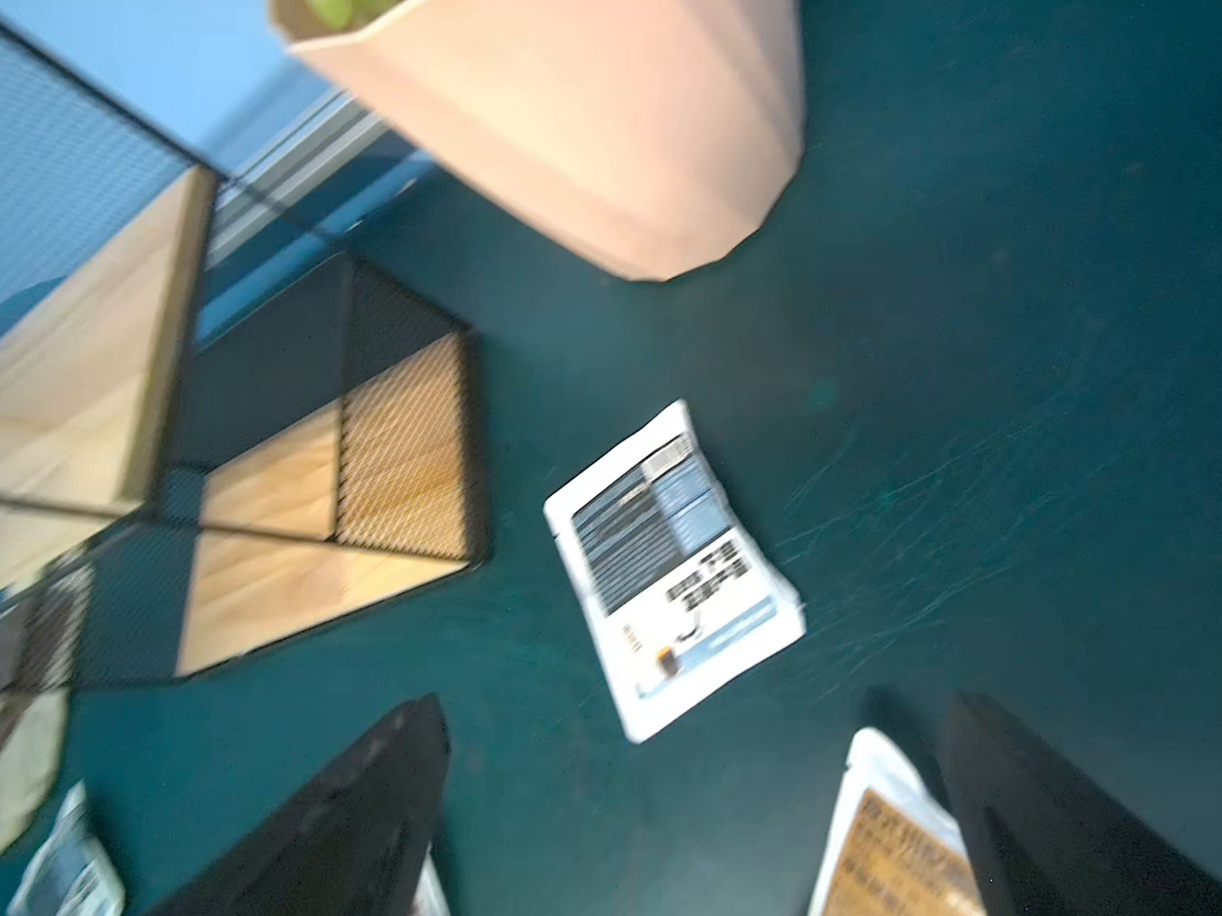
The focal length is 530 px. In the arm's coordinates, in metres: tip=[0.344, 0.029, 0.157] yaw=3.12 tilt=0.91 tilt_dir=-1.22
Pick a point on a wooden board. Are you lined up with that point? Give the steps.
Wooden board: at (71, 450)
Going straight down, the gripper lands at: (844, 693)
Offset right in the picture ≈ -0.271 m
Offset up in the picture ≈ 0.081 m
Picture right, in the arm's axes = (cos(yaw), sin(yaw)) = (cos(3.12), sin(3.12)) = (-1.000, 0.022)
Picture up, in the arm's axes = (-sin(yaw), cos(yaw)) = (-0.022, -1.000)
Move = offset right × picture right + offset up × picture up = -0.271 × (-1.000, 0.022) + 0.081 × (-0.022, -1.000) = (0.269, -0.087) m
Goal = tip + move = (0.344, 0.029) + (0.269, -0.087) = (0.613, -0.058) m
Distance to move = √(0.269² + (-0.087)²) = 0.283 m
Lined up (within 0.02 m)? 0.283 ≥ 0.02, so no
